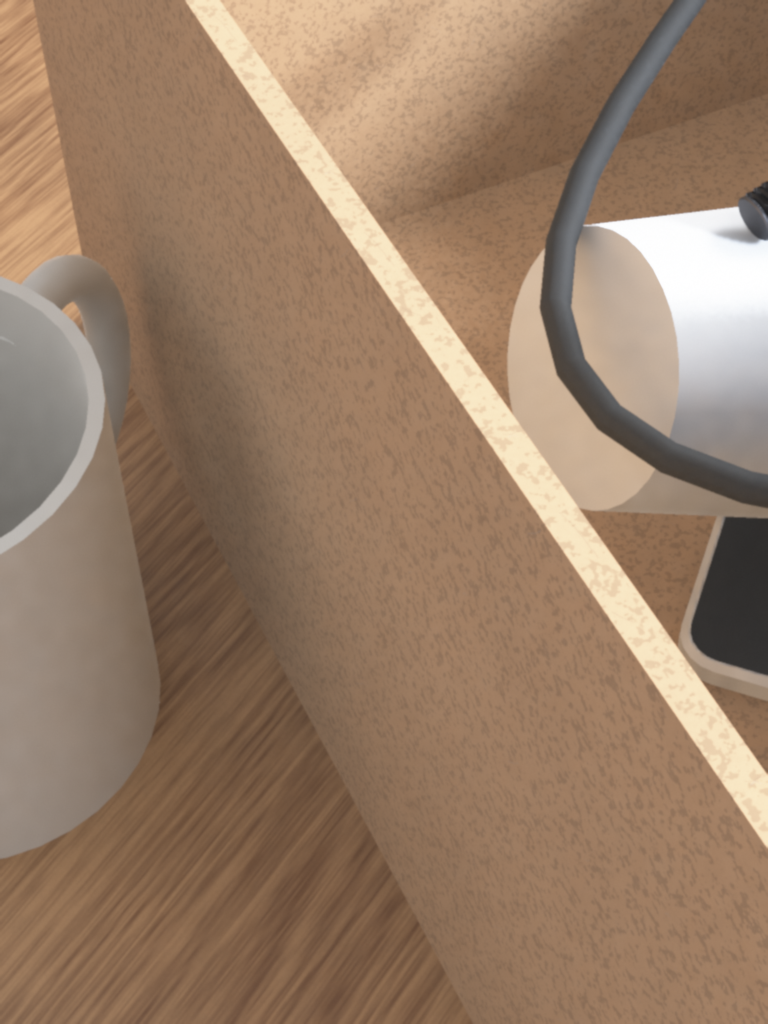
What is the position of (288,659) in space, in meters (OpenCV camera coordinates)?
(-0.021, 0.033, 0.398)

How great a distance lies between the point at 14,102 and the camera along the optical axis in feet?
1.754

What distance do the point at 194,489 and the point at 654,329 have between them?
0.144 m

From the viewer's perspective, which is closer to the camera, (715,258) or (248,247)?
(248,247)

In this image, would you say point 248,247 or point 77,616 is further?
point 77,616

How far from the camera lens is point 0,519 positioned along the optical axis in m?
0.412

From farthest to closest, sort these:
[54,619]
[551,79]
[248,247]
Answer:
[551,79], [54,619], [248,247]

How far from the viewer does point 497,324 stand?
0.471 m

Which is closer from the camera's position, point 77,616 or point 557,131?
point 77,616

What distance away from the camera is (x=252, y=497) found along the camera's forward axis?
0.372 meters

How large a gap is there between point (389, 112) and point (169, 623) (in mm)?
149

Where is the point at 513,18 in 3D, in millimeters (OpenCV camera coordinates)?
(33, -128, 463)

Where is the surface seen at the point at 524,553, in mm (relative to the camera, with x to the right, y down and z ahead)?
(18, 5, 228)

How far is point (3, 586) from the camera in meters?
0.315

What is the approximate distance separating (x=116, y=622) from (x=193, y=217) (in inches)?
3.24

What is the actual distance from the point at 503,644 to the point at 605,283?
111mm

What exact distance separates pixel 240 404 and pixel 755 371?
0.325 feet

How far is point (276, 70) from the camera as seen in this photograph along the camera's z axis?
1.444ft

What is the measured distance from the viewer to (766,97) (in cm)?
52.8

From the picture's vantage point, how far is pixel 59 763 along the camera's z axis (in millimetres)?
363

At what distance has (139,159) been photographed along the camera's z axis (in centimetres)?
35.7

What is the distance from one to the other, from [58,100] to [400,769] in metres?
0.182

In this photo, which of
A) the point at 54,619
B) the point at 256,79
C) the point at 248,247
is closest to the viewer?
the point at 256,79
